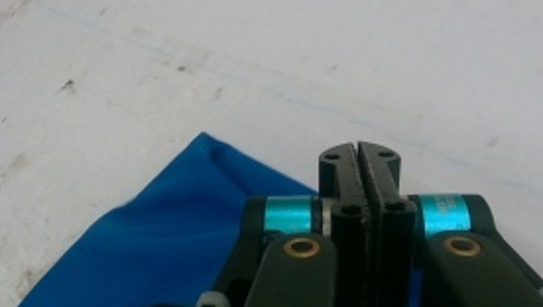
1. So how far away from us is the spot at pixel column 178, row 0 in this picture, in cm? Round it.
26 cm.
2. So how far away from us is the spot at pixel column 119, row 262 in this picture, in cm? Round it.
17 cm.
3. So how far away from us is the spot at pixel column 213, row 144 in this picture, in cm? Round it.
19 cm.
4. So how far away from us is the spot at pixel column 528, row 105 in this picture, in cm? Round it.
15 cm.
